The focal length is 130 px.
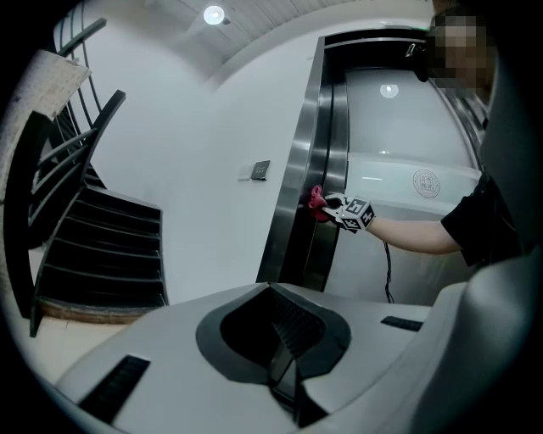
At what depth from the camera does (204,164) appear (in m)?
0.95

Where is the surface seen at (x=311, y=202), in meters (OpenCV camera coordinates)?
(0.150, -0.037, 0.462)

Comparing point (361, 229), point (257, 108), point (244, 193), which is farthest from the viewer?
point (257, 108)

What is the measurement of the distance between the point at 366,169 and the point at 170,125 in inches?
94.36

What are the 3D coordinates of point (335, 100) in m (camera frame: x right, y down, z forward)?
(0.411, -0.716, 0.614)

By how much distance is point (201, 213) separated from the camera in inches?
31.01

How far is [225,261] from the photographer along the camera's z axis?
0.56 meters

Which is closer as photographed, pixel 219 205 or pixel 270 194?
pixel 270 194

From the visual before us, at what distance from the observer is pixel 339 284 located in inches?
17.01

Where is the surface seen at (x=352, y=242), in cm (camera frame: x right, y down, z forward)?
(31.6, 12.0, 44.5)

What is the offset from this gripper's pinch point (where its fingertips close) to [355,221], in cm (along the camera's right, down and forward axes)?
(23.8, -2.6, 22.4)

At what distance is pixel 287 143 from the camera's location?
1.766 feet

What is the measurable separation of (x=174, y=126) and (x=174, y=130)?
63 millimetres

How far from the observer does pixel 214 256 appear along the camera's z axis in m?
0.61

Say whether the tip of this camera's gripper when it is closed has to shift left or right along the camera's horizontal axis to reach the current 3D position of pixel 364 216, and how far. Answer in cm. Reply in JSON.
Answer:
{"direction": "right", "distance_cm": 25.9}

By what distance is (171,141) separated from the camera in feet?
4.58

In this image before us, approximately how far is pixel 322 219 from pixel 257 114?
81.8cm

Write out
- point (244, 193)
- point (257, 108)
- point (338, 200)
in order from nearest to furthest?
point (338, 200) → point (244, 193) → point (257, 108)

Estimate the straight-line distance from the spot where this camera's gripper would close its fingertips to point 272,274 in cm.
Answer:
29.5

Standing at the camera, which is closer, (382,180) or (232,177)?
(382,180)

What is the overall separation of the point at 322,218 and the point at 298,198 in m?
0.16

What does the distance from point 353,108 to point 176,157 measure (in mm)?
1785

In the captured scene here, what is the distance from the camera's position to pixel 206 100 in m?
1.27

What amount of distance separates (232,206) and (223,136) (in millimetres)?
671

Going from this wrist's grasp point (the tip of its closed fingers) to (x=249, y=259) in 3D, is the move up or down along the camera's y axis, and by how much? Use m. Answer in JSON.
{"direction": "down", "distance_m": 0.133}

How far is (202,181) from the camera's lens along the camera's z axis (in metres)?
0.89

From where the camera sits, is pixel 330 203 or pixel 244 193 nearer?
pixel 330 203
